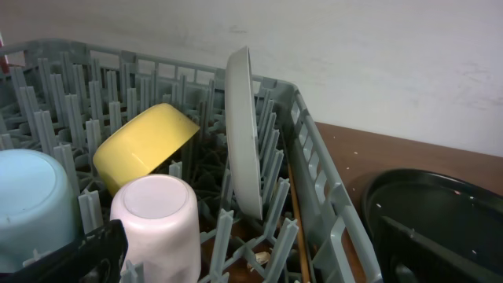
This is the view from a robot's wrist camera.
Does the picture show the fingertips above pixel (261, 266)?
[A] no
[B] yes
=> [B] yes
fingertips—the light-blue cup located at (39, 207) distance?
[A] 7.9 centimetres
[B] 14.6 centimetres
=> [B] 14.6 centimetres
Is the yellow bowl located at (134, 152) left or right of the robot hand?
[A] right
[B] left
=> [B] left
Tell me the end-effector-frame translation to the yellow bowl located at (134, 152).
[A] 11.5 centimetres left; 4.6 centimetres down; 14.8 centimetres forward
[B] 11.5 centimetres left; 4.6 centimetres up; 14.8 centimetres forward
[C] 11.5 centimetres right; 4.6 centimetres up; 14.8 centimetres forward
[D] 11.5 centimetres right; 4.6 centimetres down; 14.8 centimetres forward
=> [A] 11.5 centimetres left; 4.6 centimetres down; 14.8 centimetres forward
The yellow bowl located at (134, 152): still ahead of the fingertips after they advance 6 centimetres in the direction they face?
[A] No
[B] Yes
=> [B] Yes
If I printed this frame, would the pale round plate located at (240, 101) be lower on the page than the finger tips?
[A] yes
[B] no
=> [B] no
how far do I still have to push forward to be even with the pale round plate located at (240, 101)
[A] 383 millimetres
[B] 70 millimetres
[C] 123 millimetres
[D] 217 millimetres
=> [C] 123 millimetres
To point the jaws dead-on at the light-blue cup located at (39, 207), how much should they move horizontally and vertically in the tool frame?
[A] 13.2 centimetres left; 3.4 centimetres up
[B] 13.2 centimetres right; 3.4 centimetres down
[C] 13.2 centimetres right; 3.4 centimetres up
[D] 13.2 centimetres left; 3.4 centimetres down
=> [D] 13.2 centimetres left; 3.4 centimetres down
